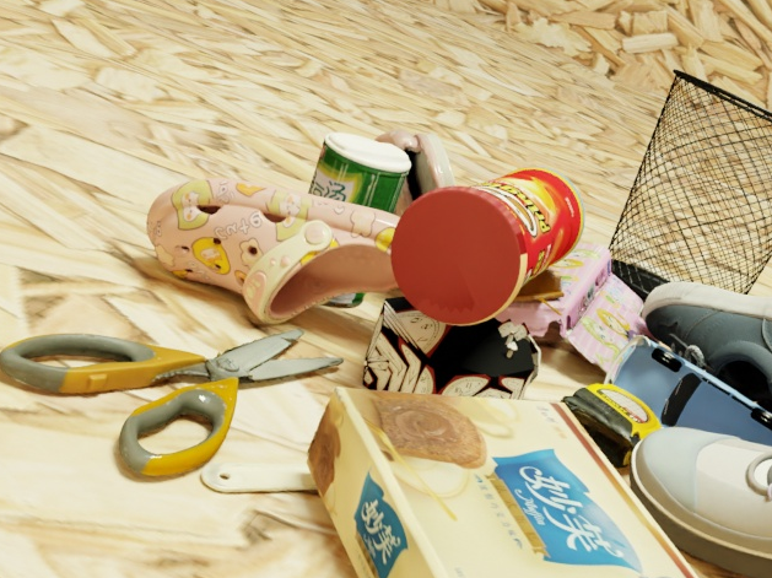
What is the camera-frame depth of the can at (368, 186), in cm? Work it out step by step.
Edges: (377, 141), (326, 306)
Actual size parallel to the image plane ≈ 13.2 cm
Size in pixels = √((377 - 326)² + (306 - 141)²) = 173 px
Focal length ≈ 1130 px
Depth = focal length · actual size / size in pixels = 1130 · 13.2 / 173 = 86.2 cm
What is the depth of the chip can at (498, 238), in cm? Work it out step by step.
Edges: (390, 246), (575, 244)
Actual size parallel to the image plane ≈ 13.0 cm
Size in pixels = √((575 - 390)² + (246 - 244)²) = 185 px
Depth = focal length · actual size / size in pixels = 1130 · 13.0 / 185 = 79.4 cm
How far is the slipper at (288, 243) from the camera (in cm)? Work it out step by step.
Edges: (147, 233), (395, 279)
Actual size parallel to the image plane ≈ 17.5 cm
Size in pixels = √((395 - 147)² + (279 - 233)²) = 252 px
Depth = focal length · actual size / size in pixels = 1130 · 17.5 / 252 = 78.5 cm
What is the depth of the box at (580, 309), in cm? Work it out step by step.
Edges: (525, 329), (609, 252)
Actual size parallel to the image plane ≈ 10.0 cm
Size in pixels = √((609 - 525)² + (329 - 252)²) = 114 px
Depth = focal length · actual size / size in pixels = 1130 · 10.0 / 114 = 99.1 cm
